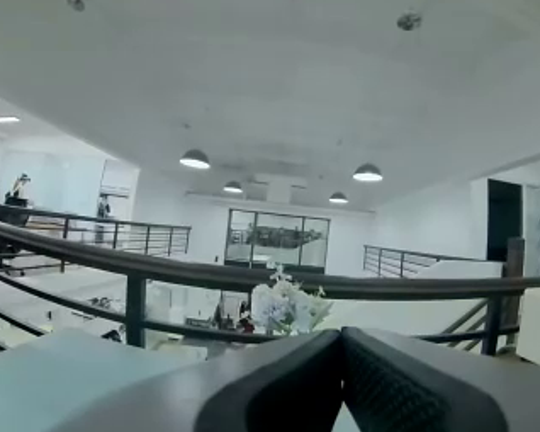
Q: I'm trying to tell which is farther from the camera, the point at <510, 247> or the point at <343, 233>.
A: the point at <343, 233>
Q: I'm trying to tell which is farther from the camera, the point at <258, 53> or the point at <114, 334>.
A: the point at <114, 334>
Q: I'm trying to tell which is farther from the camera, the point at <223, 206> or the point at <328, 153>.
A: the point at <223, 206>
Q: The point at <537, 172>: less than 140 cm from camera? (Y/N)
A: N
